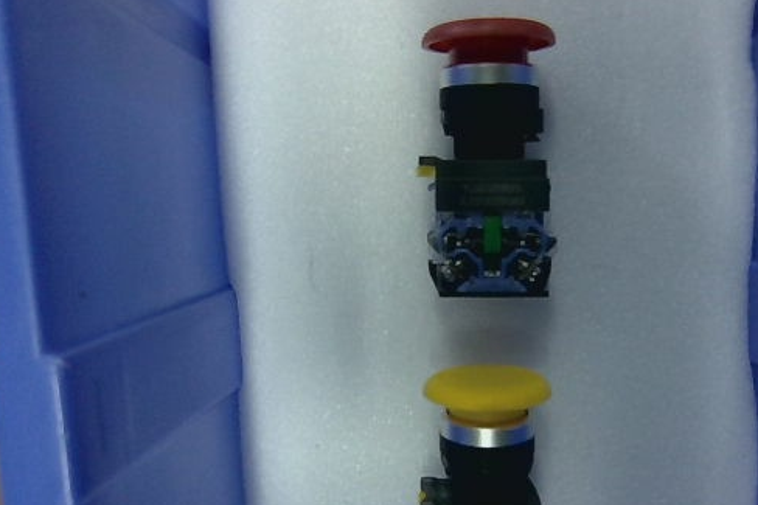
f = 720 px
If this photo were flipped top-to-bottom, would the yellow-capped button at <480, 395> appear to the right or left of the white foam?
Right

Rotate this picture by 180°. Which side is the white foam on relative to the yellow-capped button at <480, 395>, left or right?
Right

